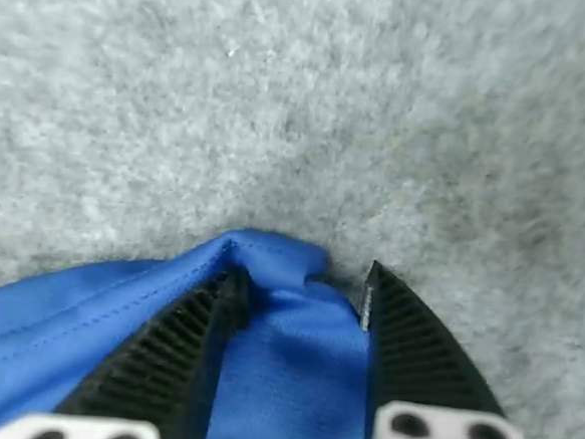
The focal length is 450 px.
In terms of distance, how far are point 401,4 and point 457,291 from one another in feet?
0.246

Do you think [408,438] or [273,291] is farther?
[273,291]

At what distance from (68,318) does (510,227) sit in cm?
11.3

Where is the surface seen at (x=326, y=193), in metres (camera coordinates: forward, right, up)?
(0.113, 0.008, 0.006)

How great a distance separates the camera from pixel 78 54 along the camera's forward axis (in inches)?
3.86

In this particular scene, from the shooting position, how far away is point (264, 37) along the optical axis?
3.78 inches

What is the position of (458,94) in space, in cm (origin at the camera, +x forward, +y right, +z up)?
(10.1, 3.6, 2.7)

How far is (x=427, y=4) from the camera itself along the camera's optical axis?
0.093 metres

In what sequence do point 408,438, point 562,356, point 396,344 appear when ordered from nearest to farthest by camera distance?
point 408,438 → point 396,344 → point 562,356

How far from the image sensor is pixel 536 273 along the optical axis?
0.123m

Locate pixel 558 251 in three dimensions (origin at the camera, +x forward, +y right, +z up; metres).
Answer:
(0.120, 0.068, -0.008)

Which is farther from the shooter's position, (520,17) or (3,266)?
(3,266)

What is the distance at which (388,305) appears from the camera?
0.110 metres

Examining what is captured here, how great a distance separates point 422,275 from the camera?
0.124 meters

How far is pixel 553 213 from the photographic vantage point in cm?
11.5

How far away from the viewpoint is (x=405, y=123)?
0.342 ft

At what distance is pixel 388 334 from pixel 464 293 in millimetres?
36

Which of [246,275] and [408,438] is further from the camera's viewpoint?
[246,275]

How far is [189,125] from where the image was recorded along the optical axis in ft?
0.345

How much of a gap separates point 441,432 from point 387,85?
69 millimetres

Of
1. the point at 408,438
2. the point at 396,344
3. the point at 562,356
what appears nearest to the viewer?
the point at 408,438

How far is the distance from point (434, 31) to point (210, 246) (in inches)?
2.77
